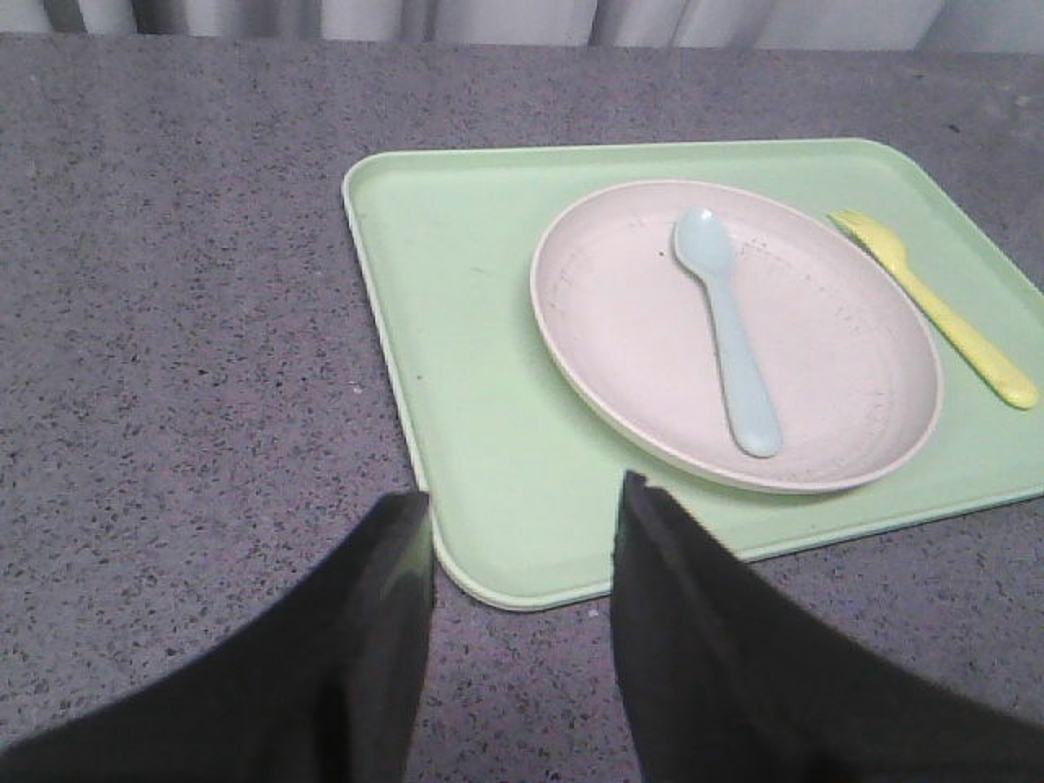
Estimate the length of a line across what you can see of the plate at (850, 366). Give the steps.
True size ≈ 19.6 cm
Opposite edges: (540, 239), (931, 435)
Size in pixels = sqrt((931 - 540)^2 + (435 - 239)^2) = 437 px
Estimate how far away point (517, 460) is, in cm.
33.6
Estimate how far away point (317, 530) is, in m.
0.301
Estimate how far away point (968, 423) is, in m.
0.401
